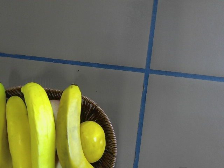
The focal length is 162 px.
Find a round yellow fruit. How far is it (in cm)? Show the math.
Position in the image: (92, 140)
Edge pixels: (90, 120), (96, 161)
Span in the image = √((96 − 90)² + (161 − 120)²) = 41 px
Real span ≈ 7.7 cm
Depth = focal length × real span / span in the image = 162 × 7.7 / 41 = 30.4 cm
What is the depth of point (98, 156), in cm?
30.4
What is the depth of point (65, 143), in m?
0.26
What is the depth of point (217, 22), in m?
0.36
